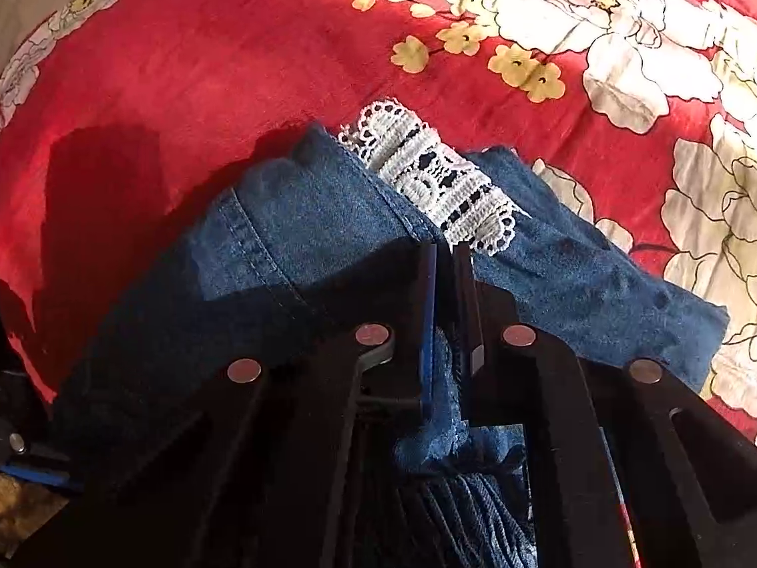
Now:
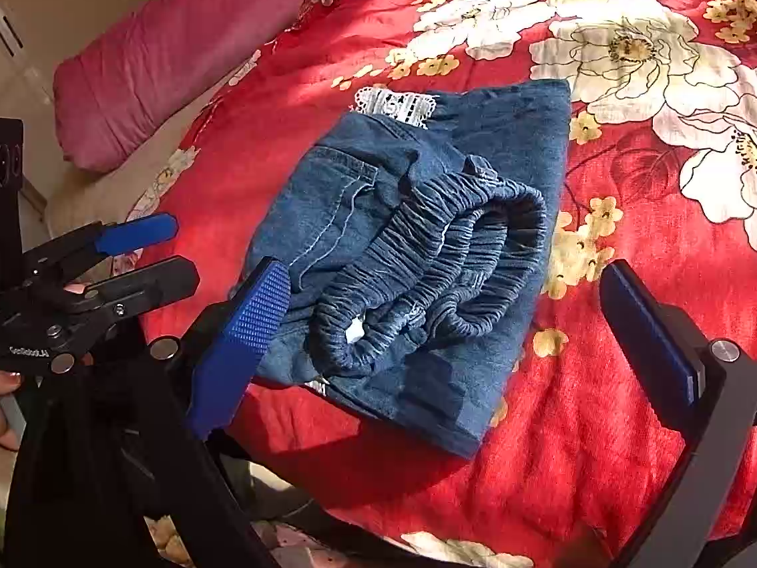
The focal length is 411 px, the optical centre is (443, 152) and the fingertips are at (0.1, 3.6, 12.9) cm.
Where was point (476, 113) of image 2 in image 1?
[575, 303]
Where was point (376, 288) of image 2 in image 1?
out of view
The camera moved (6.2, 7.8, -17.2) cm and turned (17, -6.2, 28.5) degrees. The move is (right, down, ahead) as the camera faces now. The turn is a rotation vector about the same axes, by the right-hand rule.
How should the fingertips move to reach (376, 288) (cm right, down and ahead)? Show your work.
Match in image 1: out of view, so can't triangulate
Estimated depth ≈ 17.4 cm
Right of the camera ≈ -3.0 cm
Down from the camera ≈ 6.0 cm
From the fingertips = (right, down, depth) − fingertips = (-3.0, 6.0, 17.4) − (0.1, 3.6, 12.9) = (-3.1, 2.4, 4.5) cm
Is that point where the fingertips would close? no
